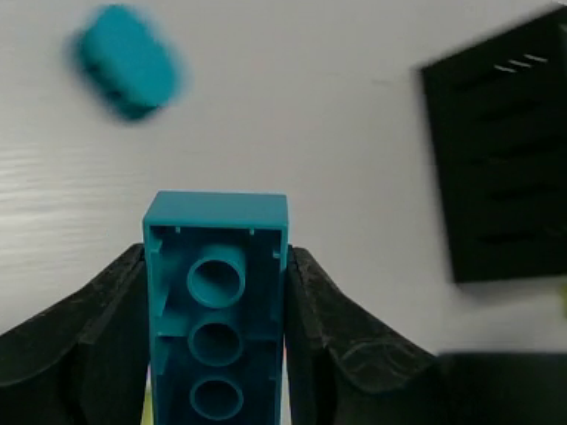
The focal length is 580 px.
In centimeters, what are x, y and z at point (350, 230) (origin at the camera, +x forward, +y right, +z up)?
(44.2, 5.0, -1.4)

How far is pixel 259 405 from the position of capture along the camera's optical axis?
0.462 feet

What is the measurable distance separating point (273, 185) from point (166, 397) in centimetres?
27.2

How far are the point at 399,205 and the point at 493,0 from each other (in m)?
0.302

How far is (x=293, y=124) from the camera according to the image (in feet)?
1.390

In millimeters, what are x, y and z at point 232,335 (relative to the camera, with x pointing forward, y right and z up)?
(136, -12, -29)

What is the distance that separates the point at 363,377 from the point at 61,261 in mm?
268

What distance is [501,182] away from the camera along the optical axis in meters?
0.439

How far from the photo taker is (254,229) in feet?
0.419

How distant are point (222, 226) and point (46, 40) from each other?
0.823ft

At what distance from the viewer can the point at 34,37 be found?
0.314m

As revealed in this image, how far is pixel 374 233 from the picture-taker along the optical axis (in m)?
0.457

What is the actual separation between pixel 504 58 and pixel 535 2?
0.325 meters

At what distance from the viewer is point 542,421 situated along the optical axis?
3.3 centimetres

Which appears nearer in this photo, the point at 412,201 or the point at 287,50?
the point at 287,50

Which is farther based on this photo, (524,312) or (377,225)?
(524,312)

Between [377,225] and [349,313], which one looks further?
[377,225]

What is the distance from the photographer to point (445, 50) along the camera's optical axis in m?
0.560

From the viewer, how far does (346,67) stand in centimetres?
46.9

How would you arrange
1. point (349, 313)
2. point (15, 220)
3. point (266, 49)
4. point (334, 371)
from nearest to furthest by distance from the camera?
point (334, 371), point (349, 313), point (15, 220), point (266, 49)

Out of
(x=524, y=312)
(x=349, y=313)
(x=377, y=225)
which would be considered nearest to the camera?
(x=349, y=313)

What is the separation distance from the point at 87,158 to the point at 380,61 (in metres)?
0.279

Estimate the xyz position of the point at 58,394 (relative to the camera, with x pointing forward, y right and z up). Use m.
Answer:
(0.069, -0.028, -0.022)
